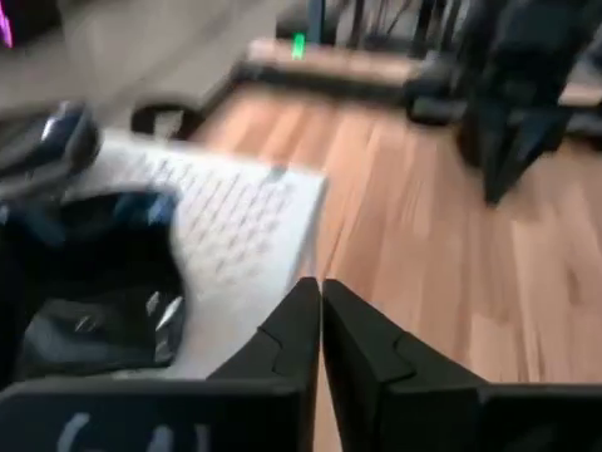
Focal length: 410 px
what is distance of the spot at (x=158, y=150) to the camera
A rough figure will do. Say it as you would aloud.

Ten inches.

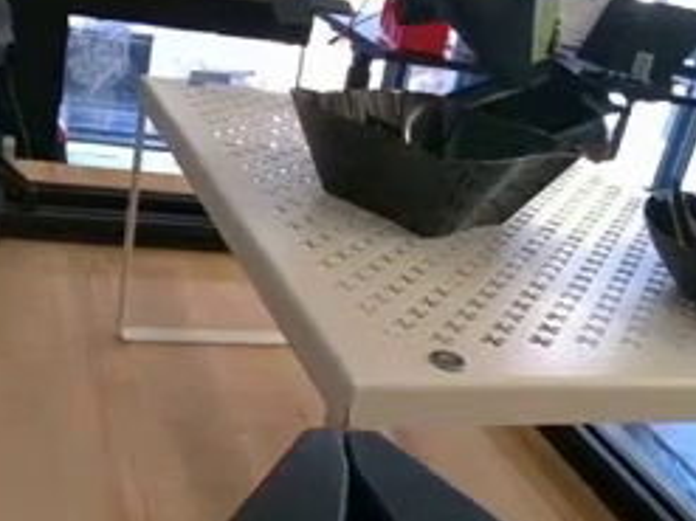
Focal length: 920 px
what is distance of the spot at (x=401, y=499) to the camera
A rough figure will do. Say it as you would aloud.

Three inches.

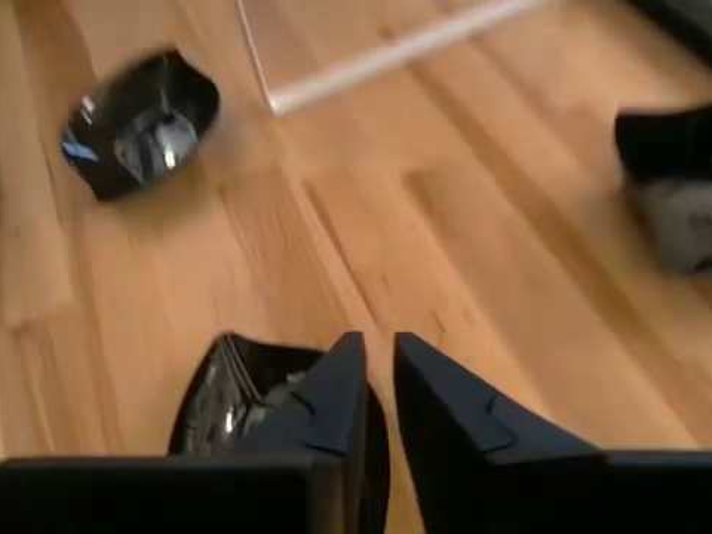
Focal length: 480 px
what is distance of the spot at (x=583, y=209) to the camera
A rough figure will do. Say it as you would aloud.

Ten inches.

